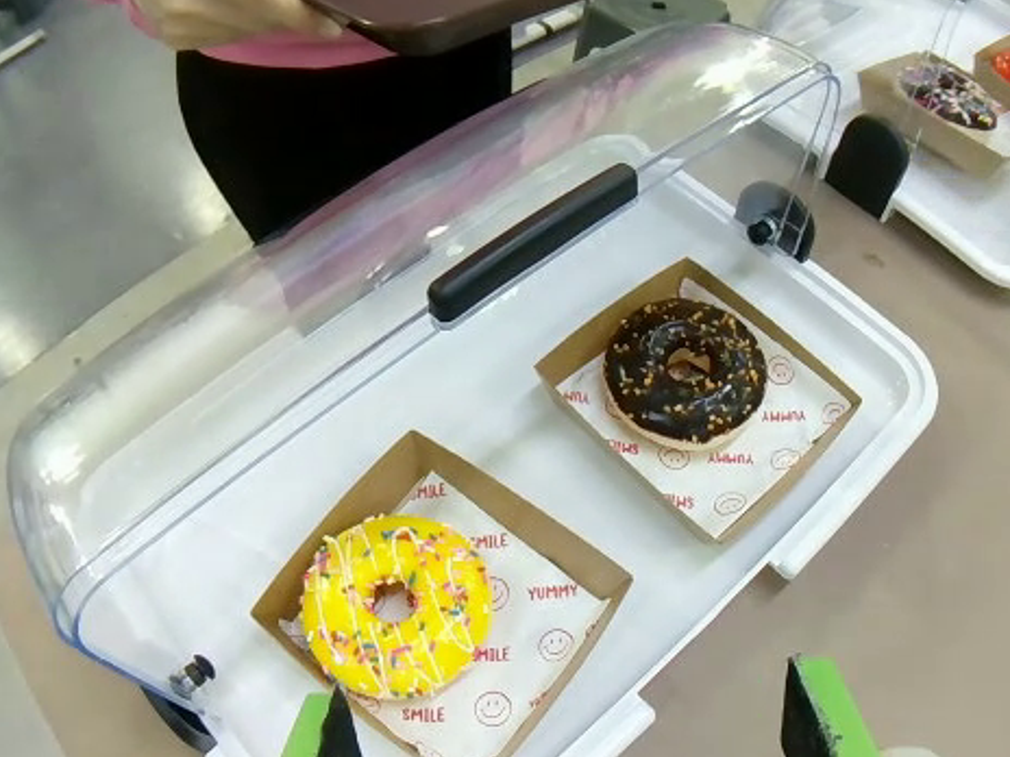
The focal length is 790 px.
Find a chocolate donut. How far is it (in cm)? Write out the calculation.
Location: (682, 364)
Edge pixels: (630, 316), (739, 425)
Span in the image = √((739 - 630)² + (425 - 316)²) = 154 px
Physical span ≈ 9.0 cm
Depth = focal length · physical span / span in the image = 790 · 9.0 / 154 = 46.2 cm
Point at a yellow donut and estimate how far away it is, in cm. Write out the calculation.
Location: (382, 658)
Edge pixels: (303, 606), (490, 606)
Span in the image = 490 - 303 = 187 px
Physical span ≈ 9.1 cm
Depth = focal length · physical span / span in the image = 790 · 9.1 / 187 = 38.4 cm
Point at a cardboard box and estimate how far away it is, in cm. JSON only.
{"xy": [414, 455], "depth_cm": 41.2}
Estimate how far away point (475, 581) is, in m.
0.375
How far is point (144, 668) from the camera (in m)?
0.317
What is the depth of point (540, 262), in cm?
26.8
